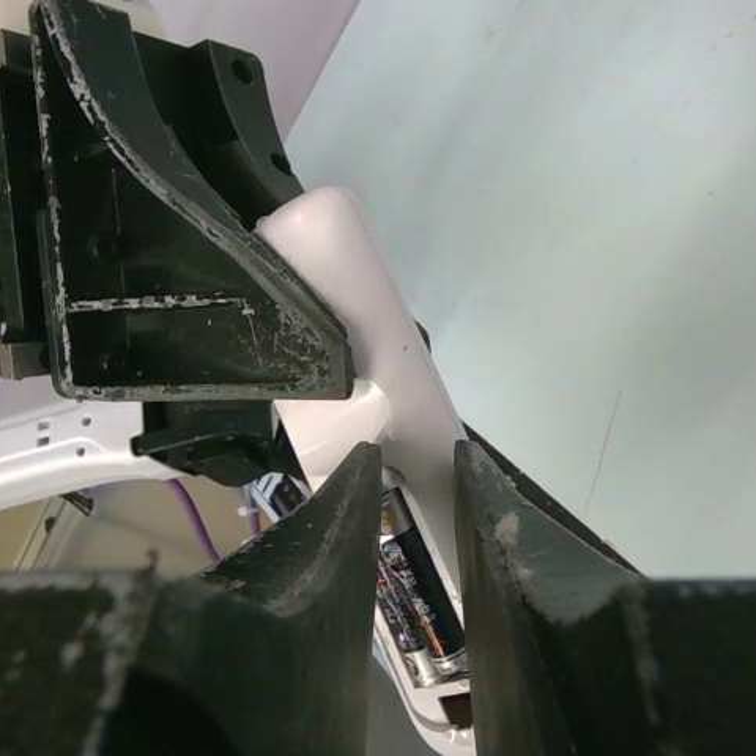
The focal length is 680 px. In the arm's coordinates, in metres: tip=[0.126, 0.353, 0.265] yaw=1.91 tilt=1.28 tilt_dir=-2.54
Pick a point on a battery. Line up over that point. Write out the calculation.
Battery: at (402, 552)
Spot straight below the gripper: (428, 460)
Offset right in the picture: about -0.008 m
Offset up in the picture: about -0.019 m
Picture right, in the arm's axes = (cos(yaw), sin(yaw)) = (cos(1.91), sin(1.91)) = (-0.333, 0.943)
Picture up, in the arm's axes = (-sin(yaw), cos(yaw)) = (-0.943, -0.333)
Move = offset right * picture right + offset up * picture up = -0.008 * (-0.333, 0.943) + (-0.019) * (-0.943, -0.333) = (0.021, -0.001) m
Goal = tip + move = (0.126, 0.353) + (0.021, -0.001) = (0.147, 0.352) m
Length of the move = sqrt(0.021^2 + (-0.001)^2) = 0.021 m
Lined up already (within 0.02 m)? 0.021 >= 0.02, so no
